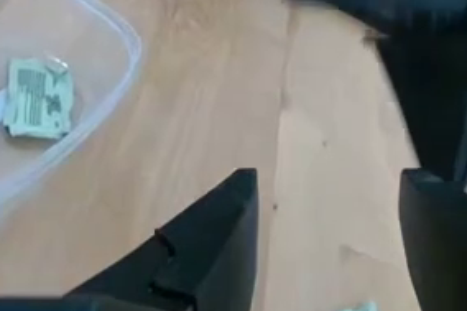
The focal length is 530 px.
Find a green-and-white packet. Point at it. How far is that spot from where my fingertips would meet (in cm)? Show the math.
Where the fingertips would meet: at (326, 190), depth ≈ 10.9 cm
Green-and-white packet: at (40, 94), depth ≈ 26.8 cm
Forward = object depth - fingertip depth = 26.8 - 10.9 = 15.9 cm
Right of the fingertips ≈ -12.9 cm
Down from the fingertips ≈ -2.1 cm
Straight-line distance = √(forward² + right² + down²) = √(15.9² + (-12.9)² + (-2.1)²) = 20.6 cm
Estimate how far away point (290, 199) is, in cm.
31.8
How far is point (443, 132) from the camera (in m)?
0.224
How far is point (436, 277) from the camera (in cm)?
8.7
